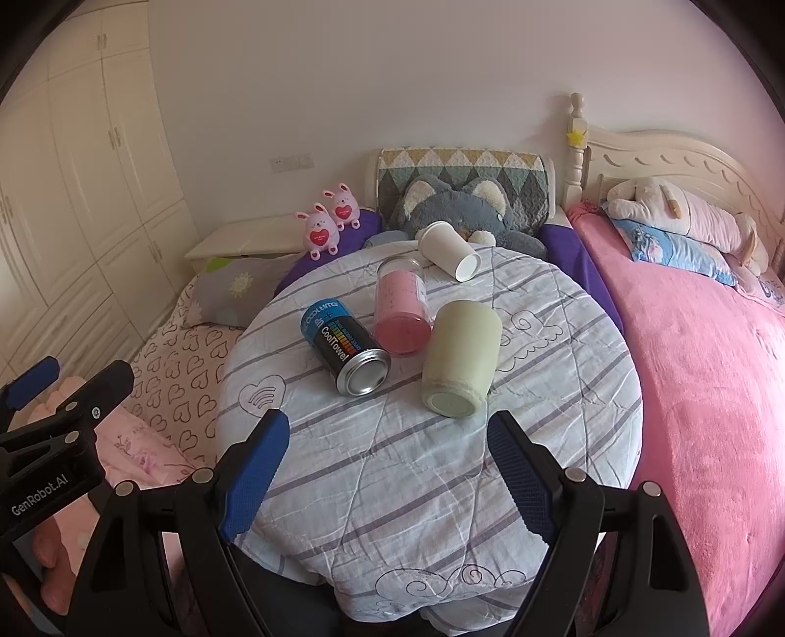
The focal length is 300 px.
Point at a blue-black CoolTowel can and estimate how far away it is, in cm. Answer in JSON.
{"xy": [344, 348], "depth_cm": 29.6}
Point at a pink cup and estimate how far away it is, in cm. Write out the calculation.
Position in the image: (400, 306)
Opposite edges: (375, 306), (427, 306)
Size in pixels = 427 - 375 = 52 px
Real size ≈ 6.1 cm
Distance from the camera = focal length * real size / size in pixels = 300 * 6.1 / 52 = 35.2 cm
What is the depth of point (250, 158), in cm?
131.6
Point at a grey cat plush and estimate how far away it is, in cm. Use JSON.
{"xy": [457, 206], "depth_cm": 91.7}
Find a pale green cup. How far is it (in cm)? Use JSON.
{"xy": [461, 358], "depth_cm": 27.0}
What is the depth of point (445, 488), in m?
0.237
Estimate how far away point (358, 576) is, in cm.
19.3
